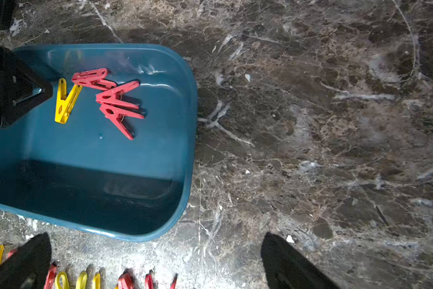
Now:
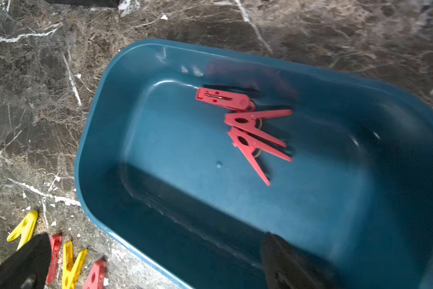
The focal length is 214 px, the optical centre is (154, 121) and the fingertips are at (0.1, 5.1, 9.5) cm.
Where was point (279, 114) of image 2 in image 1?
[131, 86]
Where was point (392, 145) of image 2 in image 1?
[188, 89]
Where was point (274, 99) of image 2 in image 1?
[126, 75]
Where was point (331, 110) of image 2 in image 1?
[159, 75]
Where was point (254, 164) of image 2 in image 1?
[121, 127]
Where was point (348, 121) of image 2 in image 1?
[170, 80]
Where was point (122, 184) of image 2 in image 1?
[27, 176]
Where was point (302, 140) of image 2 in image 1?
[150, 102]
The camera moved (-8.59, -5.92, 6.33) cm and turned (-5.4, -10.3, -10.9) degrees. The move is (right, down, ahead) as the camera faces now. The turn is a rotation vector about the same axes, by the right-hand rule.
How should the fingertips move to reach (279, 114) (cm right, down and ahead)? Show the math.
Match in image 1: (131, 86)
Lens distortion: small
Corrected for the turn = (131, 86) rotated by (5.4, 10.3, 10.9) degrees = (178, 65)
Parallax in x = 178 − 279 = -101 px
Pixels from centre = 178 − 154 = 24 px
Depth = (focal length × move right − pixels from centre × move ahead) / parallax = (214 × (-8.59) − 24 × 6.33) / (-101) = (-1838.26 − 151.92) / (-101) = -1990.18 / (-101) = 19.7 cm
Right of the camera = (x − centre x) × depth / focal length = (279 − 154) × 19.7 / 214 = 11.5 cm
Down from the camera = (y − centre y) × depth / focal length = (114 − 121) × 19.7 / 214 = -0.6 cm
From the fingertips = (right, down, depth) − fingertips = (11.5, -0.6, 19.7) − (0.1, 5.1, 9.5) = (11.4, -5.7, 10.2) cm
Between the fingers? no
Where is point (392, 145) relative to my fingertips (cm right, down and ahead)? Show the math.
Match in image 1: (188, 89)
Lens distortion: small
Corrected for the turn = (188, 89) rotated by (5.4, 10.3, 10.9) degrees = (238, 77)
Parallax in x = 238 − 392 = -154 px
Pixels from centre = 238 − 154 = 84 px
Depth = (focal length × move right − pixels from centre × move ahead) / parallax = (214 × (-8.59) − 84 × 6.33) / (-154) = (-1838.26 − 531.72) / (-154) = -2369.98 / (-154) = 15.4 cm
Right of the camera ≈ 17.3 cm
Down from the camera ≈ 1.6 cm
From the fingertips = (right, down, depth) − fingertips = (17.3, 1.6, 15.4) − (0.1, 5.1, 9.5) = (17.2, -3.5, 5.9) cm
Between the fingers? no
